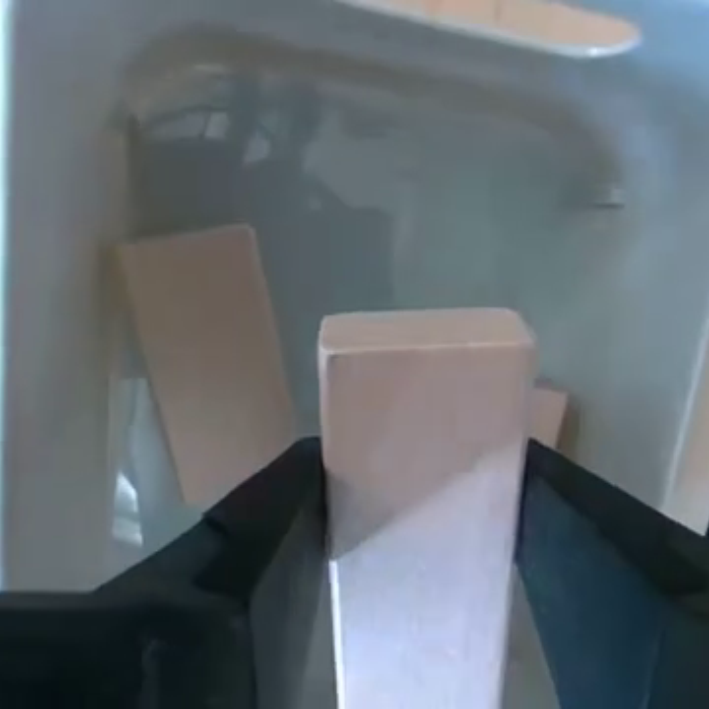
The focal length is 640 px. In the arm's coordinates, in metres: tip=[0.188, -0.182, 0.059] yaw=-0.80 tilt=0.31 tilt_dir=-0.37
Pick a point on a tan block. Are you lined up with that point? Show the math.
Tan block: at (426, 444)
Spot straight below the gripper: (425, 471)
Gap right in the image ≈ -0.006 m
Gap up in the image ≈ 0.011 m
Image right, in the arm's axes = (cos(yaw), sin(yaw)) = (cos(-0.80), sin(-0.80)) = (0.697, -0.717)
Image up, in the arm's axes = (-sin(yaw), cos(yaw)) = (0.717, 0.697)
Move = gap right × image right + gap up × image up = -0.006 × (0.697, -0.717) + 0.011 × (0.717, 0.697) = (0.004, 0.012) m
New position = tip + move = (0.188, -0.182) + (0.004, 0.012) = (0.192, -0.170) m
Distance to move = √(0.004² + 0.012²) = 0.013 m
Lined up (within 0.02 m)? 0.013 < 0.02, so yes
